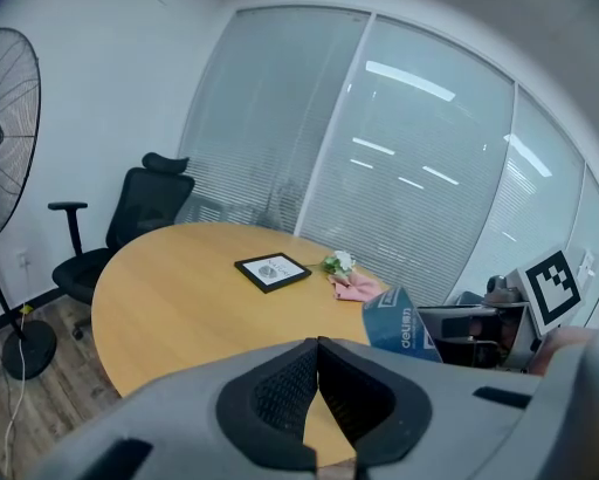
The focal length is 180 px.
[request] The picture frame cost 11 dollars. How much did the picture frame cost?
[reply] The picture frame cost 11 dollars.
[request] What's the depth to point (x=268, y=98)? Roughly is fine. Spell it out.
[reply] Ninety-six centimetres
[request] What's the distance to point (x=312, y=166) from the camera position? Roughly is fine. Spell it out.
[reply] Ninety-eight centimetres
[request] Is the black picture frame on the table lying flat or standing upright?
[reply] Lying flat
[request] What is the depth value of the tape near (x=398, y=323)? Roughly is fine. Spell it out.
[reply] Twelve centimetres
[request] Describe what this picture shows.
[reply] A gripper is held over a round-edged wooden table with a framed picture, a flower and a pink cloth on it, in a room with a black office chair, a fan and glass partitions with blinds.
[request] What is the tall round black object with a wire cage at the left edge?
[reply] A standing fan
